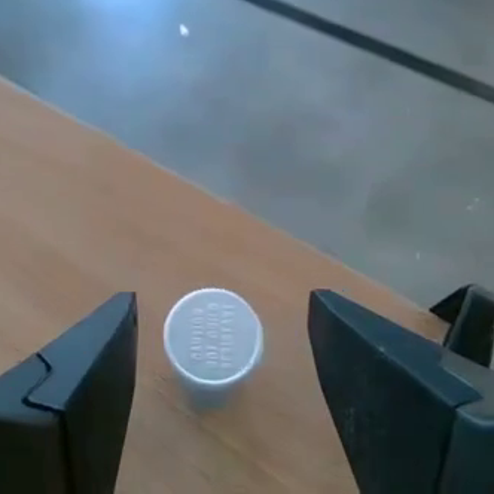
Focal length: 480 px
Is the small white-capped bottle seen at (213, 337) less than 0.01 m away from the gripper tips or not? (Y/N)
N
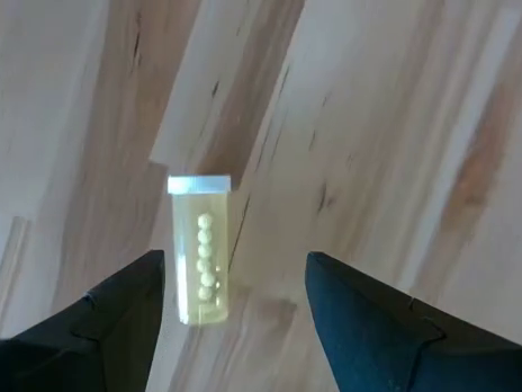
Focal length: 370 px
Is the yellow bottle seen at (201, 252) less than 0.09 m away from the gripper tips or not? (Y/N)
Y
